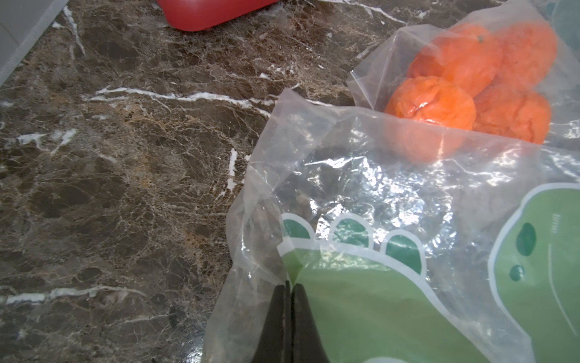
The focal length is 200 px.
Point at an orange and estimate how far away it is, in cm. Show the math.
Position in the image: (514, 114)
Edges: (507, 136), (517, 89)
Size in the image = sqrt((517 - 507)**2 + (136 - 89)**2) = 48 px
True size ~ 4.1 cm
Distance from the camera = focal length * true size / size in the image = 200 * 4.1 / 48 = 17.1 cm
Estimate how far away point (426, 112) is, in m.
0.17
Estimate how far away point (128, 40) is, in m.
0.22
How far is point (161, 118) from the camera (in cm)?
19.9
